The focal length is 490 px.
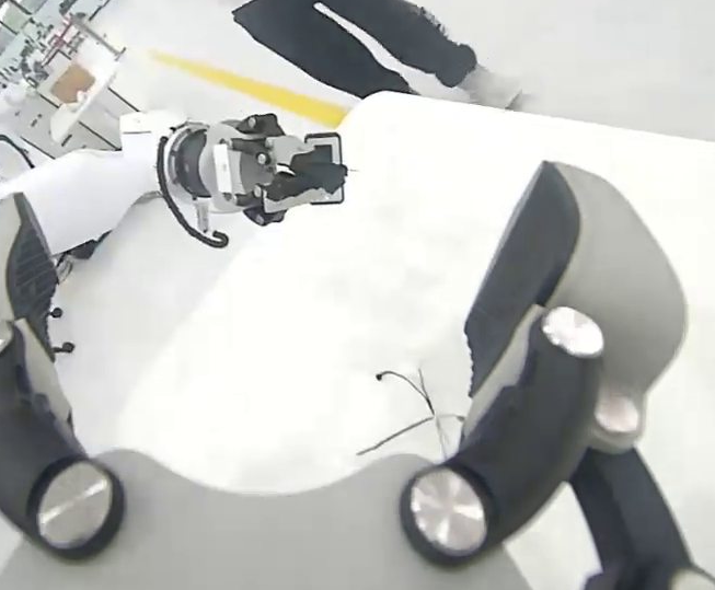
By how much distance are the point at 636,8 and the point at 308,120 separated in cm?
120.7

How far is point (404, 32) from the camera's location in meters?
1.324

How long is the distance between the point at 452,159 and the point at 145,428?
50.0 centimetres

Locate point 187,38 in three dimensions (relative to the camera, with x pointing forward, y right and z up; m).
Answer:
(3.881, -1.539, 2.329)

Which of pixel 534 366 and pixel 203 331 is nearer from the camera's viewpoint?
pixel 534 366

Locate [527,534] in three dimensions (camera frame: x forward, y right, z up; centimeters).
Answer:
(37.3, 9.6, -13.5)

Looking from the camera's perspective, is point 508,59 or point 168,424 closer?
point 168,424

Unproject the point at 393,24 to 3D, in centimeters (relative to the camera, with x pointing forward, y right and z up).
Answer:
(129.6, 11.3, 77.5)

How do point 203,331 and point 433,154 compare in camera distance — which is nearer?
point 433,154

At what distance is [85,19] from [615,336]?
6.354m

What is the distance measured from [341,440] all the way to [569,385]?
0.414m

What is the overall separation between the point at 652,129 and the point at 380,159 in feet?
2.912

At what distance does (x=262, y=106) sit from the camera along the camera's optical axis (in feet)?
7.833

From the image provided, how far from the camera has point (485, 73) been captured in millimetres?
1531

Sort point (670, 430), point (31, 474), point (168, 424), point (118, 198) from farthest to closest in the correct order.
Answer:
point (168, 424) → point (118, 198) → point (670, 430) → point (31, 474)

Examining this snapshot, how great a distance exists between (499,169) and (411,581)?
1.595 feet

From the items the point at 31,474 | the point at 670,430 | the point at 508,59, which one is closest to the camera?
the point at 31,474

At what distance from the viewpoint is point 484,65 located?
1572 millimetres

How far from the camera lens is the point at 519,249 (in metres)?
0.100

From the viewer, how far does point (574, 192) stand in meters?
0.093

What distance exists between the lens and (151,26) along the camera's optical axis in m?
4.769

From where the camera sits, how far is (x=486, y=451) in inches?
2.96

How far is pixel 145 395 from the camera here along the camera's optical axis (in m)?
0.674
